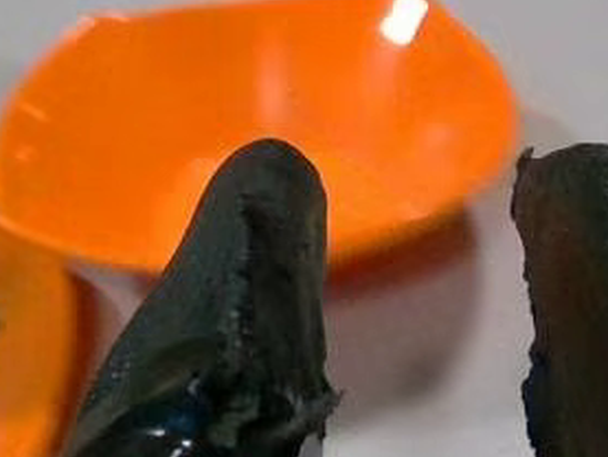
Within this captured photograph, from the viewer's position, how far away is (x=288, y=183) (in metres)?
0.088

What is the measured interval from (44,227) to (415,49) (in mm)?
165

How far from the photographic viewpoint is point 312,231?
8.9 cm

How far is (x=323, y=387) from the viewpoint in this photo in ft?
0.256

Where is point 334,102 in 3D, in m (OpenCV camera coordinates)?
(0.014, -0.055, 0.384)

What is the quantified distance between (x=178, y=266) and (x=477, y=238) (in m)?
0.272

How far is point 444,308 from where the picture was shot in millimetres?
310

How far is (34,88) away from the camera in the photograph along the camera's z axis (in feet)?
1.185

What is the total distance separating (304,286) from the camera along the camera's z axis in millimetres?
80

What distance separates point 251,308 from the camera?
0.070 metres

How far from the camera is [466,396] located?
28.1cm

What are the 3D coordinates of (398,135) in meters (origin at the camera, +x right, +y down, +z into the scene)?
(0.039, -0.039, 0.366)

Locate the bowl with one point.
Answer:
(246, 126)
